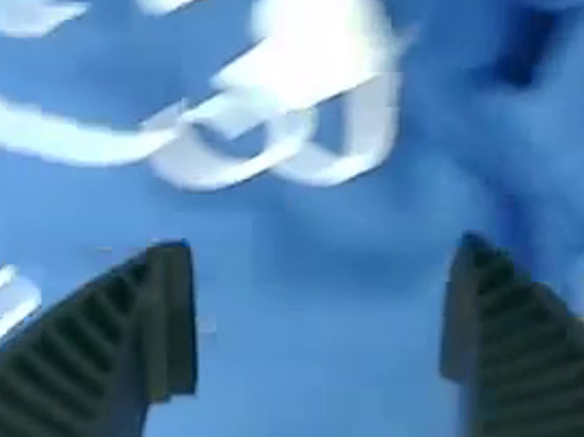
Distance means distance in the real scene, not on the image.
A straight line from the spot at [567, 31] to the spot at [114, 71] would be 9.1 cm long.
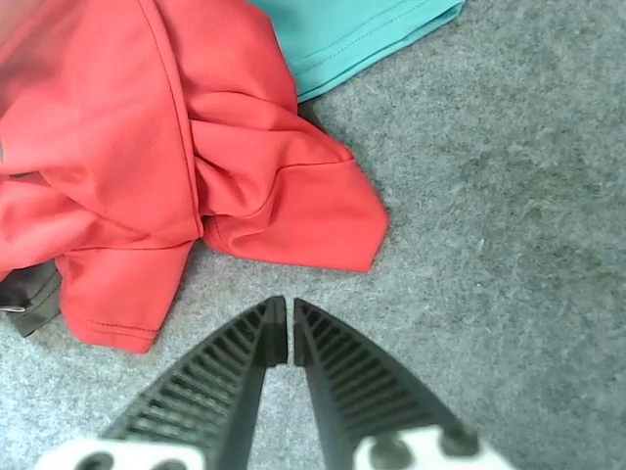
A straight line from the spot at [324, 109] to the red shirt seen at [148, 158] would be 10.7 cm long.
